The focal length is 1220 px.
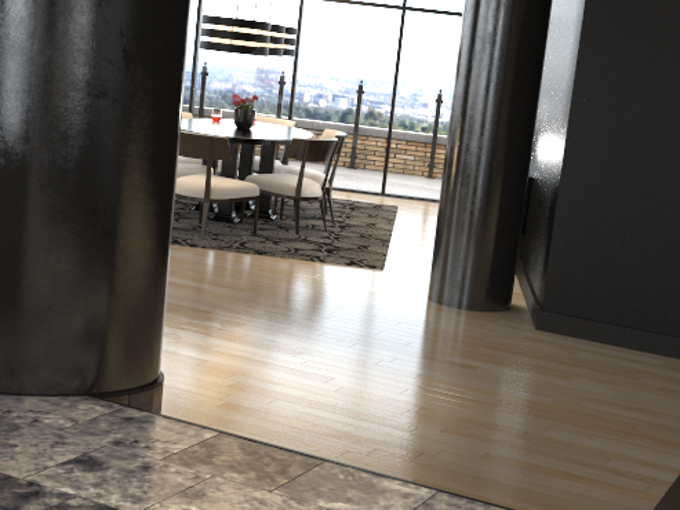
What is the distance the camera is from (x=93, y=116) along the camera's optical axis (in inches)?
167

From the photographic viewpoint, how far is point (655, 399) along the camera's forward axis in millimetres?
6078

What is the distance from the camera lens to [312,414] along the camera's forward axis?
5.23 m

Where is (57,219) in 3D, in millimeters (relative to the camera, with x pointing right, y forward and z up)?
(-981, 4262, 122)

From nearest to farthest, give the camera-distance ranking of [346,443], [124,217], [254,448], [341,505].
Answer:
[341,505], [254,448], [124,217], [346,443]

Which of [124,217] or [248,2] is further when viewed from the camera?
[248,2]

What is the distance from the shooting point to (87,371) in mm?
4415

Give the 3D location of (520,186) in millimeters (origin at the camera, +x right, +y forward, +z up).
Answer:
(1149, 7708, 434)

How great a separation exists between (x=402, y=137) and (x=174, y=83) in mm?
8949

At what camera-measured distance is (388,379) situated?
591 centimetres

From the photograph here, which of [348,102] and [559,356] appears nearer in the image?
[559,356]

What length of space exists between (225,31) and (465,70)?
247cm

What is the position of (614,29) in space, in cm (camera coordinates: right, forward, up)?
(159, 701, 130)

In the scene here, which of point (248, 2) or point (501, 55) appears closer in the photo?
point (501, 55)

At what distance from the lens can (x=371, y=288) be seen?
811 cm

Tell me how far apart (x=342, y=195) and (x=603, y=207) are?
6.12 meters

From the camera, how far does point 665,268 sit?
702 cm

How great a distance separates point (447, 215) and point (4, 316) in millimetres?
3965

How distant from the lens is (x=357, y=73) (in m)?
13.2

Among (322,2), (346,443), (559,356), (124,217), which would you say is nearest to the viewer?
(124,217)

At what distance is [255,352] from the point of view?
6.16m

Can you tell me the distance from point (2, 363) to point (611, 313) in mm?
4007

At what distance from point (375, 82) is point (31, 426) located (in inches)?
378
